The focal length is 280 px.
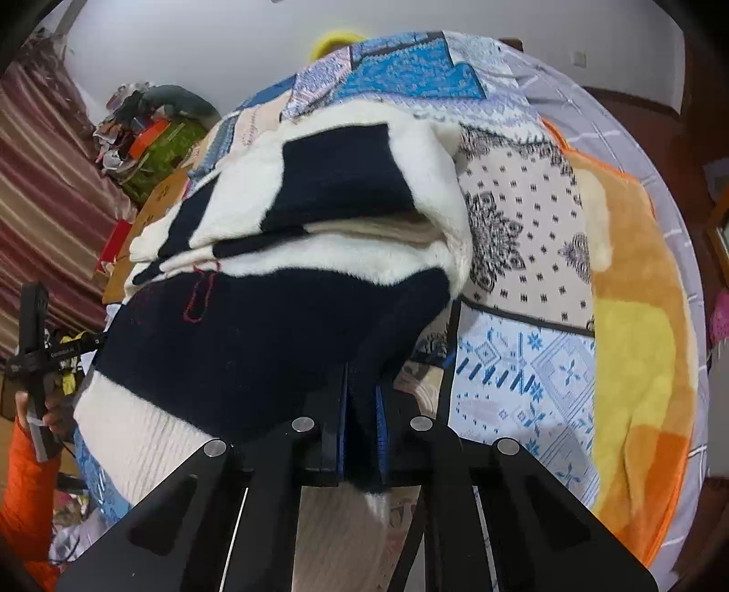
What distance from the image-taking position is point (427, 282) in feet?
0.47

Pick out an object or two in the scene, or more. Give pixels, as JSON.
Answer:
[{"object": "ribbed cream hem", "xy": [151, 451]}]

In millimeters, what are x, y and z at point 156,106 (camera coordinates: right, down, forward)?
(-1141, -1124, 1000)

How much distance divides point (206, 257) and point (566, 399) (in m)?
0.30

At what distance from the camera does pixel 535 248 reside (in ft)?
0.65

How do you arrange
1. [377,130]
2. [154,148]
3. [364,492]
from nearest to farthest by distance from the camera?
[364,492]
[377,130]
[154,148]

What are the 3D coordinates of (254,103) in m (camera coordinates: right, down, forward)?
(-0.288, -0.566, 0.613)

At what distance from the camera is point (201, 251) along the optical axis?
22.2 cm

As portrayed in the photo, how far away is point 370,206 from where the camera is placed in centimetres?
15.9

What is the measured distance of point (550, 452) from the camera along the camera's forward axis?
12.2cm

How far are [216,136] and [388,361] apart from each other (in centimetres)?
80.2

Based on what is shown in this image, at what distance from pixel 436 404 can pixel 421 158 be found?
152 mm

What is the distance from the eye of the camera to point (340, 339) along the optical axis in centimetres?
13.2

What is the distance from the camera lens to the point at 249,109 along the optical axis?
59.2cm

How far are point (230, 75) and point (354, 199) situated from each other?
5.530 ft

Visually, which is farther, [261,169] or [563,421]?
[261,169]

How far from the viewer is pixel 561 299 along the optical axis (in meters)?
0.18

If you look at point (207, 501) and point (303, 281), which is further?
point (303, 281)
